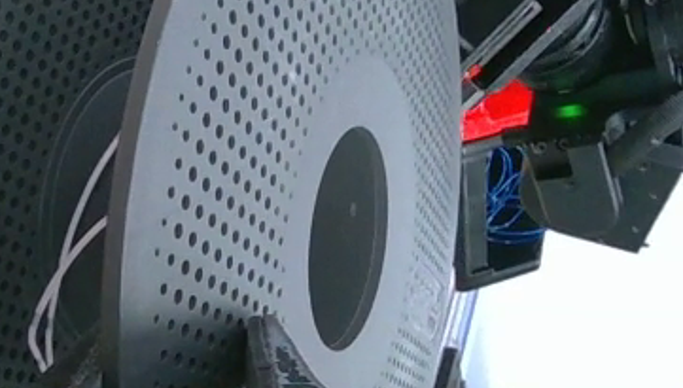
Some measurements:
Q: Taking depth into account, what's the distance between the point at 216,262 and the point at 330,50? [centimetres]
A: 6.0 centimetres
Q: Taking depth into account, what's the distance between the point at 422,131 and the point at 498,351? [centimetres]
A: 76.2 centimetres
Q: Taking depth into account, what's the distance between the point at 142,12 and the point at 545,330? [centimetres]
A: 78.0 centimetres
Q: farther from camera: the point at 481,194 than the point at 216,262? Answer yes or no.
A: yes
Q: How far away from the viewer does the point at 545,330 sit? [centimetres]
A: 92.4 centimetres
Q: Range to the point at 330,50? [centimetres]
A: 17.5 centimetres
